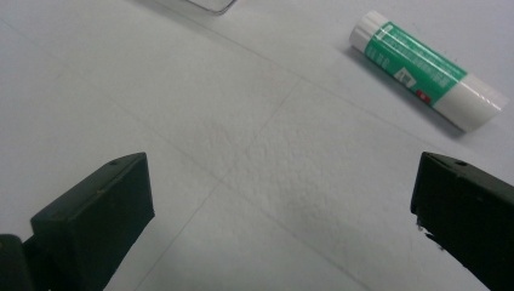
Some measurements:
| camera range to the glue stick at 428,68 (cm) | 15.7 |
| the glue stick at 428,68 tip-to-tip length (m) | 0.097 |
